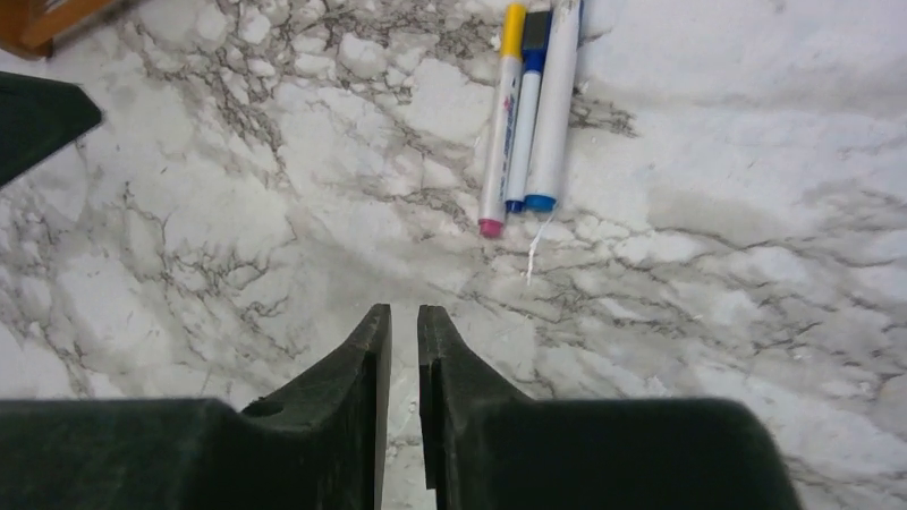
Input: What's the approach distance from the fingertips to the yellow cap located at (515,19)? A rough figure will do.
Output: About 174 mm along the axis.
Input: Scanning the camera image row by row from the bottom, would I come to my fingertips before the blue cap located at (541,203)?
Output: Yes.
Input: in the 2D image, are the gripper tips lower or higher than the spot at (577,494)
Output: The gripper tips are higher in the 2D image.
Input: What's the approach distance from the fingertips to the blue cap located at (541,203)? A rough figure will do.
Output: About 86 mm along the axis.
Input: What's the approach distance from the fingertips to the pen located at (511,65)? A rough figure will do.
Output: About 153 mm along the axis.
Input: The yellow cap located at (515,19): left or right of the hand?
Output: I'm going with right.
